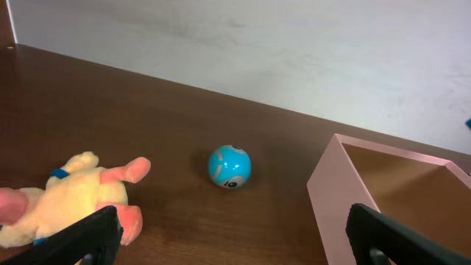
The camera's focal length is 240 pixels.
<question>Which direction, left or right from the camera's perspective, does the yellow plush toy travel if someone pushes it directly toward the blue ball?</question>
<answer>right</answer>
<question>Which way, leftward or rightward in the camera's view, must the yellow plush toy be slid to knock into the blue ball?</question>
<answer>rightward</answer>
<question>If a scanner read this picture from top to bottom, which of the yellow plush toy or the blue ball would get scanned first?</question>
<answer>the blue ball</answer>
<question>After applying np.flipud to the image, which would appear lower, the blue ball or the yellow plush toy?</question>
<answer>the blue ball</answer>
